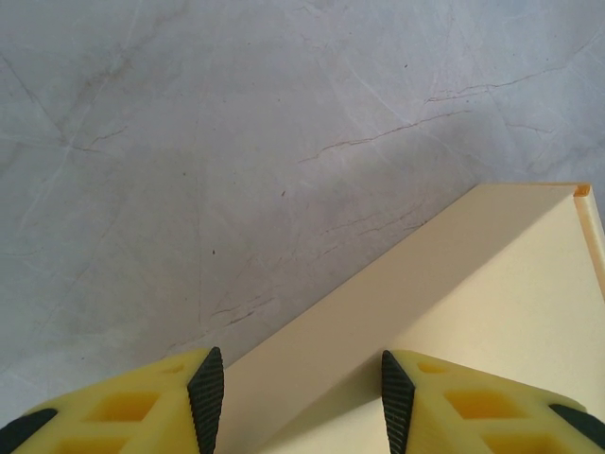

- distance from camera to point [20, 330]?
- 99 millimetres
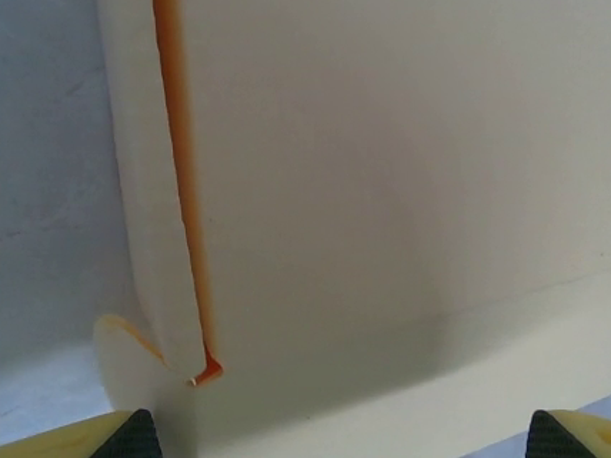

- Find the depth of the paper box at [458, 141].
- 98 millimetres
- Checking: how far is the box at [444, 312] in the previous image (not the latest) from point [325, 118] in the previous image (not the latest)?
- 70 millimetres
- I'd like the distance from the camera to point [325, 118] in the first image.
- 122 millimetres
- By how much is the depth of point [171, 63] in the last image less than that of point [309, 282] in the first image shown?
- 48 millimetres
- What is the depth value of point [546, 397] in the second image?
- 126 millimetres
